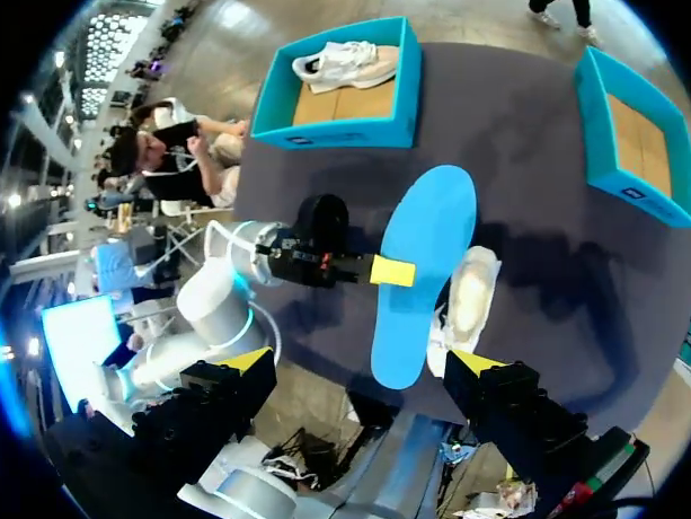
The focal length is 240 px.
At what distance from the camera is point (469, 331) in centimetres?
35.1

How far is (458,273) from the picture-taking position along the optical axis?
1.249ft

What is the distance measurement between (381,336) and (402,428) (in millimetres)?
811

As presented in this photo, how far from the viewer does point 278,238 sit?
29.4 cm

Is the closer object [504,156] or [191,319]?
[191,319]

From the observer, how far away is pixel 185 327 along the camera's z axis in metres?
2.92

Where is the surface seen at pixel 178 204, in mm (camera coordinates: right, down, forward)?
(-1082, -357, 1229)

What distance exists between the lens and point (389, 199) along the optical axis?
0.51 metres

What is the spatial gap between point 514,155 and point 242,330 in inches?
23.70

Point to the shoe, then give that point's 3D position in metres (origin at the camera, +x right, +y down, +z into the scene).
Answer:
(470, 296), at (0.218, 0.064, 0.371)

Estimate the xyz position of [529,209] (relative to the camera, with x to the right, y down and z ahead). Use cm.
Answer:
(36.4, -10.4, 36.2)

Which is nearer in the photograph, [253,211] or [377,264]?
[377,264]

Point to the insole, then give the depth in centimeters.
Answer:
(424, 271), 21.6 centimeters

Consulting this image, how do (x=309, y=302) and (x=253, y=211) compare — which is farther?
(x=253, y=211)

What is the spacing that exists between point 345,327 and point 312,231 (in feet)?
1.28

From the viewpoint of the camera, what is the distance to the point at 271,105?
517mm

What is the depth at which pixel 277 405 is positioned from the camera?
6.523 ft

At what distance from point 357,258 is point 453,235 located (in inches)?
3.85

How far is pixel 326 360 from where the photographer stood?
0.64 meters
